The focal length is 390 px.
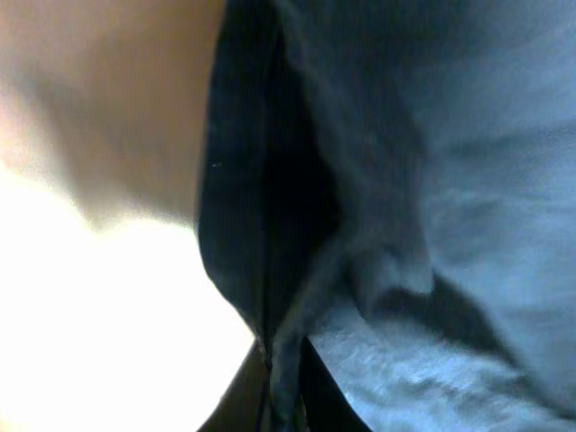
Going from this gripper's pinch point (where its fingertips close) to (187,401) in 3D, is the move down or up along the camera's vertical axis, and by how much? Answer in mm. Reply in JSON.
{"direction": "down", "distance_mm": 28}

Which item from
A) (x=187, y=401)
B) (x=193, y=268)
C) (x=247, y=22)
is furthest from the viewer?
(x=187, y=401)

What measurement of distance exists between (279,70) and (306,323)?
0.07 meters

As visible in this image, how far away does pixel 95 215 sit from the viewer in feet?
0.30

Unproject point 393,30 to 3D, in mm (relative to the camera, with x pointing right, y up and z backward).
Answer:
(22, 38, -81)

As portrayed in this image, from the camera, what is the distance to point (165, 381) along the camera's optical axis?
122 mm

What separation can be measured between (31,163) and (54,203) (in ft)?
0.03

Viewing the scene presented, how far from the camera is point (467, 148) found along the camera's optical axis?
0.326 feet

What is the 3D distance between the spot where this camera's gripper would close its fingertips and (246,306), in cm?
1.8

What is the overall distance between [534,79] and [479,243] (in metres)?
0.05

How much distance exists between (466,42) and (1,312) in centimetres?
13.1

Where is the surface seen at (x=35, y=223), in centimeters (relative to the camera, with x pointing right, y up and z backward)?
(-5.9, -0.2, -9.0)

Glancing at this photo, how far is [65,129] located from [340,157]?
6.1 centimetres

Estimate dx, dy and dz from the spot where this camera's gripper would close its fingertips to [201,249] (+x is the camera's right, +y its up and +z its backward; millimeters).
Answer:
(-20, 25, -6)

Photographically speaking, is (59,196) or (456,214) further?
(456,214)

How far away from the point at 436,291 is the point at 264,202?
0.06m

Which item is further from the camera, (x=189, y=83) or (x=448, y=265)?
(x=448, y=265)

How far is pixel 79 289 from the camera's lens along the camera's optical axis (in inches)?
3.98

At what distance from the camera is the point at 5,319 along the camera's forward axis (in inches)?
3.99

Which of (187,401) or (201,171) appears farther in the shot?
(187,401)

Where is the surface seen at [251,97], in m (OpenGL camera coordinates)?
(-0.008, 0.026, -0.085)

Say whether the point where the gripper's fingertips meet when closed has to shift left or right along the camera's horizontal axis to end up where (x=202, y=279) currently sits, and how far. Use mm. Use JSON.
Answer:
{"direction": "left", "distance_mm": 21}

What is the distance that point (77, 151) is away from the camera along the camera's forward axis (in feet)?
0.28

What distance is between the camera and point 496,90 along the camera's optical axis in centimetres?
9.2

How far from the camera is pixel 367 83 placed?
86 mm

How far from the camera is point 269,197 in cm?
9.7

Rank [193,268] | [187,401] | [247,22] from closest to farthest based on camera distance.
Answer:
[247,22] → [193,268] → [187,401]
